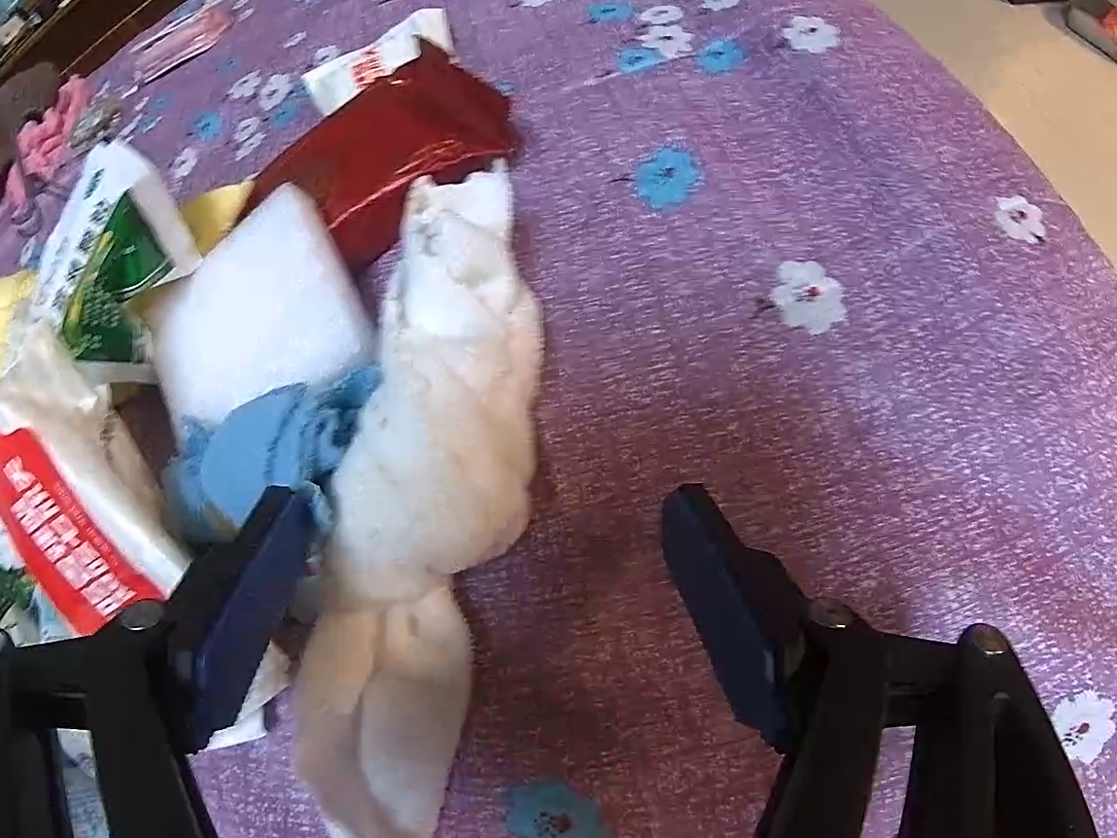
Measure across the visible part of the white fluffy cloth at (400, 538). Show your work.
True size ≈ 3.4 cm
Endpoints: (332, 520), (486, 561)
Apparent size = √((486 - 332)² + (561 - 520)²) = 159 px
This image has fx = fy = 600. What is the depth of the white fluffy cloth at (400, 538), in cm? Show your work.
Depth = focal length · true size / apparent size = 600 · 3.4 / 159 = 12.8 cm
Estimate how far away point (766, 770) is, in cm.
9.0
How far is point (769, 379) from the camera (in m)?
0.136
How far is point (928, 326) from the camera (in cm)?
12.3
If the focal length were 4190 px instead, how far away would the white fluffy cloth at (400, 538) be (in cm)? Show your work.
Depth = focal length · true size / apparent size = 4190 · 3.4 / 159 = 89.6 cm
